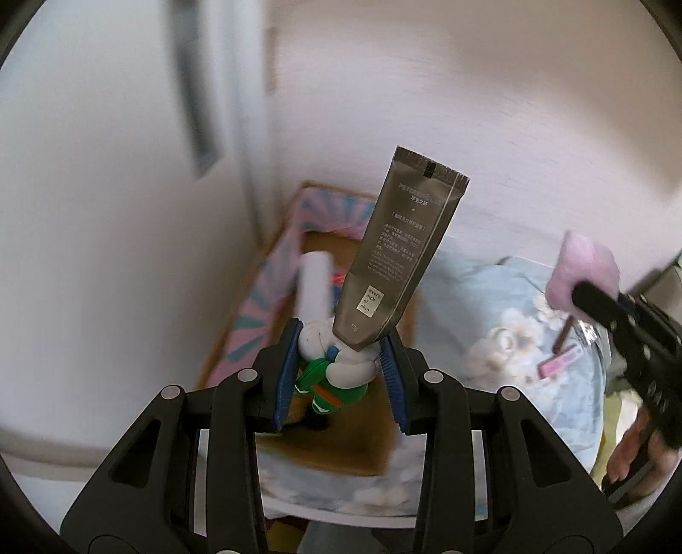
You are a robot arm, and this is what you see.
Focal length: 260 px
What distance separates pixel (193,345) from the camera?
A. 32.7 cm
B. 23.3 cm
A
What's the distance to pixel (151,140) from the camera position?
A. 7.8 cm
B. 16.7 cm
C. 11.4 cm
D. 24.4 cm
B
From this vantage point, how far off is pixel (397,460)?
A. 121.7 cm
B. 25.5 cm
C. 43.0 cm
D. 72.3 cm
B
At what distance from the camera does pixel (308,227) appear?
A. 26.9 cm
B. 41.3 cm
B
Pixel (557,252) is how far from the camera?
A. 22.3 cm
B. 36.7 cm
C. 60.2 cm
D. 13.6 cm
B
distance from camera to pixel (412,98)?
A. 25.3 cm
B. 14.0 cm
A
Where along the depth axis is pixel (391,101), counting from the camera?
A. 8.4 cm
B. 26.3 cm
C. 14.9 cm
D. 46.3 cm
B
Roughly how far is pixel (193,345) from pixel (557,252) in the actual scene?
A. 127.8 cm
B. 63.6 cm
B
